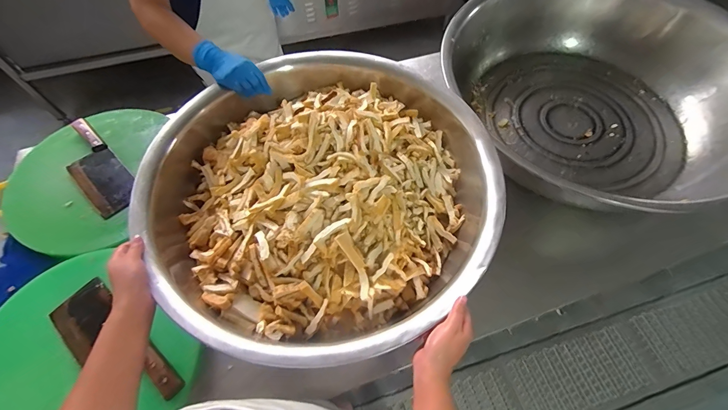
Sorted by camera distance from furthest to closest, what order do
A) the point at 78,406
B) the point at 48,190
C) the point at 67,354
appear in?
1. the point at 48,190
2. the point at 67,354
3. the point at 78,406

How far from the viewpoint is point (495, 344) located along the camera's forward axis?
1.45 m

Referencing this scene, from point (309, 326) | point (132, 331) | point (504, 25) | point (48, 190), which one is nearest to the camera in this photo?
point (132, 331)

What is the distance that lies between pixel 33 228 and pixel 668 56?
1.68 m

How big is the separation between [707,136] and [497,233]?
2.554 feet

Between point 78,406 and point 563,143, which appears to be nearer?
point 78,406

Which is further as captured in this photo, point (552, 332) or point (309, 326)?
point (552, 332)

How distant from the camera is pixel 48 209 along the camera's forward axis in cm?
76.1

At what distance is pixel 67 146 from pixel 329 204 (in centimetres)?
74.7

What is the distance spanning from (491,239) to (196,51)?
720mm

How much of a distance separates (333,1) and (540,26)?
157.4 cm

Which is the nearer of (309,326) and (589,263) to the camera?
(309,326)

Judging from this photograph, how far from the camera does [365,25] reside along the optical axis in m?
2.36

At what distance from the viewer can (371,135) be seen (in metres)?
0.62

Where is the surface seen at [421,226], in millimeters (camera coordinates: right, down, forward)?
(114, 42, 657)

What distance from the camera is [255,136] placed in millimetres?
669

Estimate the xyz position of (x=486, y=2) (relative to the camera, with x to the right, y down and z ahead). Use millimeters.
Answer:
(343, -569, 938)

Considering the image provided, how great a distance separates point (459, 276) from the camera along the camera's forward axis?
0.53m

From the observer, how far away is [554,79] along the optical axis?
3.425 feet

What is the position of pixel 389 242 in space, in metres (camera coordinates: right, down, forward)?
(0.046, 0.068, 0.603)

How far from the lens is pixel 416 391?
429 millimetres

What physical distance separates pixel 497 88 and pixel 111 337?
109.1cm

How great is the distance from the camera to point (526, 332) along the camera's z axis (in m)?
1.46
